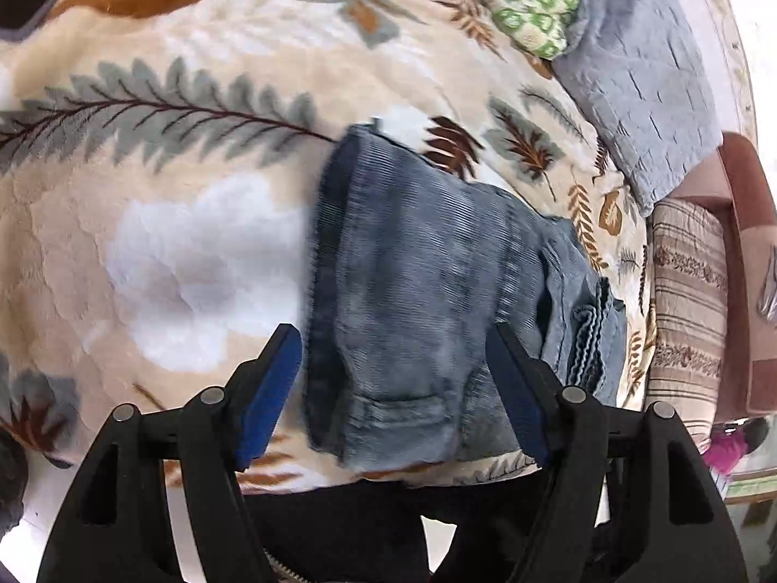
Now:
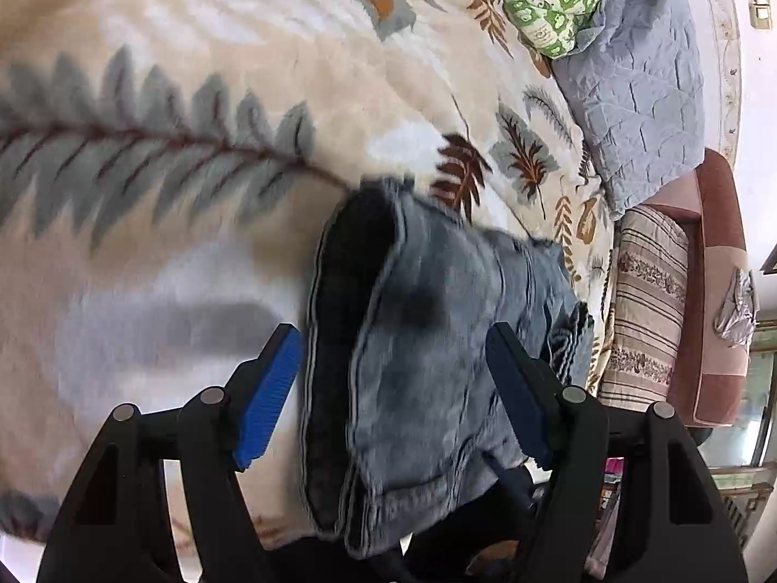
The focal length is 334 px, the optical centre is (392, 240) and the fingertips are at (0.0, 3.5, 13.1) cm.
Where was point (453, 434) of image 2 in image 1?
[446, 353]
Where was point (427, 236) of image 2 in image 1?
[394, 159]
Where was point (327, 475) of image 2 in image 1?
[325, 387]
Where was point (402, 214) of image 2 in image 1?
[369, 141]
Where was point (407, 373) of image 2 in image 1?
[391, 282]
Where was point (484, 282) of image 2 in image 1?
[451, 201]
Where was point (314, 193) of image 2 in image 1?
[314, 149]
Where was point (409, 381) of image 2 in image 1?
[394, 291]
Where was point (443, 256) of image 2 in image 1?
[408, 174]
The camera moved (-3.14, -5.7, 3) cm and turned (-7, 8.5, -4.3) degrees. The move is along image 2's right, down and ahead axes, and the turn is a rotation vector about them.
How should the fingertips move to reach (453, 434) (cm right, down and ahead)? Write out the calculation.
Same point in image 1: (446, 353)
Lens distortion: too large to triangulate
Depth ~ 14.8 cm
Right of the camera ~ 3.1 cm
Down from the camera ~ 10.0 cm
Offset = (right, down, depth) - fingertips = (3.1, 10.0, 14.8) - (0.0, 3.5, 13.1) = (3.1, 6.5, 1.7) cm
Would closing now pinch that exact spot? no
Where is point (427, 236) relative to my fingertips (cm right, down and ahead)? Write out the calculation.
Same point in image 1: (394, 159)
Lens distortion: small
With the camera's turn undone = (394, 159) rotated by (7, -8.5, 4.3) degrees = (351, 112)
Disparity in y = 112 - 236 = -124 px
Pixels from centre = 112 - 240 = -128 px
Depth = (focal length * move down - pixels from centre * move ahead) / disparity = (334 * (-5.7) - (-128) * 3) / (-124) = (-1903.8 - (-384)) / (-124) = -1519.8 / (-124) = 12.3 cm
Right of the camera = (x - centre x) * depth / focal length = (427 - 392) * 12.3 / 334 = 1.3 cm
Down from the camera = (y - centre y) * depth / focal length = (236 - 240) * 12.3 / 334 = -0.1 cm
Offset = (right, down, depth) - fingertips = (1.3, -0.1, 12.3) - (0.0, 3.5, 13.1) = (1.3, -3.6, -0.8) cm
Would closing now pinch that exact spot? no
